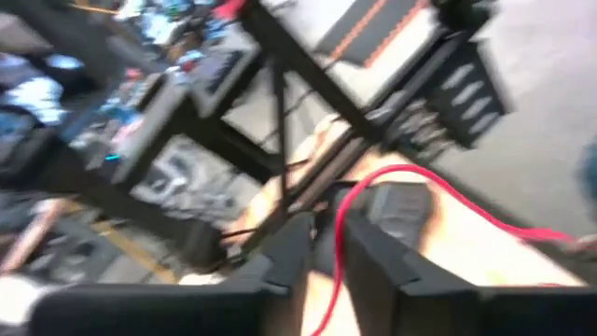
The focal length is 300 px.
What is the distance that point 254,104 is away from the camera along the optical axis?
334.2 centimetres

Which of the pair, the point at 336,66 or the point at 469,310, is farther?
the point at 336,66

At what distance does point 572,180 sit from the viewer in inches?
36.65

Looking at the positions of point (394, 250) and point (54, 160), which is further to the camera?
point (54, 160)

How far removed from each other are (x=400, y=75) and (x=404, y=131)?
4.75 inches

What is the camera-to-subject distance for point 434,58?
52.0 cm

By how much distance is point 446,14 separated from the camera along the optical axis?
0.494 meters

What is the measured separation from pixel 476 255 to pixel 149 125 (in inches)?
33.82

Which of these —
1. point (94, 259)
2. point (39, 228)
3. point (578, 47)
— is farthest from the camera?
point (94, 259)

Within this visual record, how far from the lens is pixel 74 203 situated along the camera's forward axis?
1.272ft

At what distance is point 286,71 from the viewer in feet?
1.418

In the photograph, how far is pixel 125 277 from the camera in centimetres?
311.6

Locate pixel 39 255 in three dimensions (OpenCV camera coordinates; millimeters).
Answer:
(-2543, 819, 2908)

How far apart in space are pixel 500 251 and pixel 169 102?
2.701 ft

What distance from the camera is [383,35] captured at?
7.074 feet

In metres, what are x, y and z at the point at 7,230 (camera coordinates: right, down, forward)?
(-2.686, 0.541, 2.743)

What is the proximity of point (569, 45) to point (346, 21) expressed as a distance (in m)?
1.897

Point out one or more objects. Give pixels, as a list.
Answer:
- red cord (338,219)
